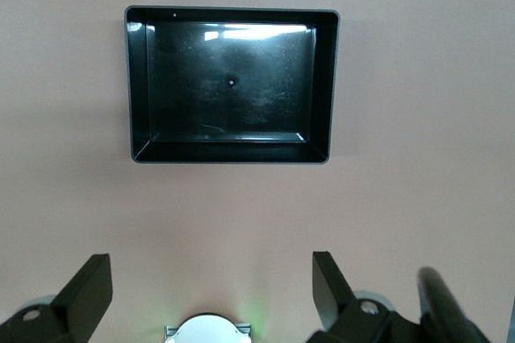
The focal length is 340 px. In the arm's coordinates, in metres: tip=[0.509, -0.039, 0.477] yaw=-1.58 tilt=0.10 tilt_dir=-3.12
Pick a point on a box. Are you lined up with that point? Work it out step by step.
Box: at (230, 151)
Spot straight below the gripper: (225, 109)
Error right in the picture ≈ 0.010 m
Error up in the picture ≈ -0.068 m
Picture right, in the arm's axes = (cos(yaw), sin(yaw)) = (cos(-1.58), sin(-1.58)) = (-0.009, -1.000)
Picture up, in the arm's axes = (-sin(yaw), cos(yaw)) = (1.000, -0.009)
Move = error right × picture right + error up × picture up = 0.010 × (-0.009, -1.000) + (-0.068) × (1.000, -0.009) = (-0.068, -0.009) m
New position = tip + move = (0.509, -0.039) + (-0.068, -0.009) = (0.441, -0.048) m
Length of the move = √((-0.068)² + (-0.009)²) = 0.069 m
Lined up (within 0.02 m)? 0.069 ≥ 0.02, so no
